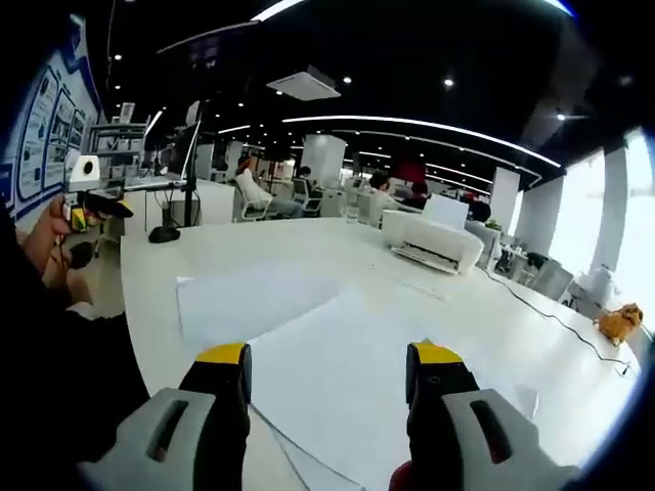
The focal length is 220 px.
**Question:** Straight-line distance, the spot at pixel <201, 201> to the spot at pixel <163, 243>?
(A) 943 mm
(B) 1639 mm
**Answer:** (B)

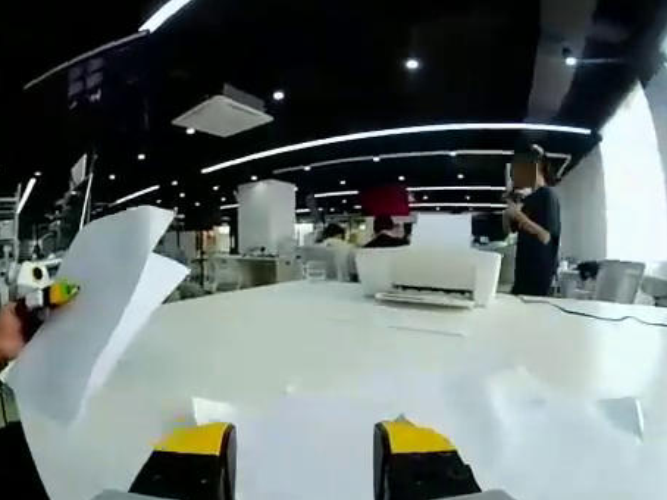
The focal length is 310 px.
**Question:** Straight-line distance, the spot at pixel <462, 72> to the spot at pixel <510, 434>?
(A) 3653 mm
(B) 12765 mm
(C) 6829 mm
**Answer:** (A)

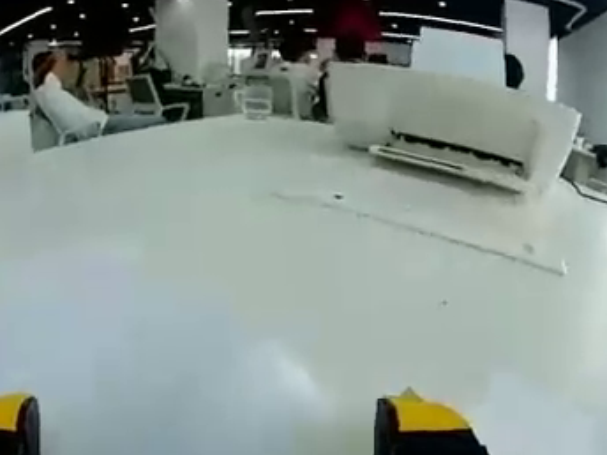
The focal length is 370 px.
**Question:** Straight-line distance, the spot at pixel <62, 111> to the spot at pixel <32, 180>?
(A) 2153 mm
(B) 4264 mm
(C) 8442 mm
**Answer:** (A)

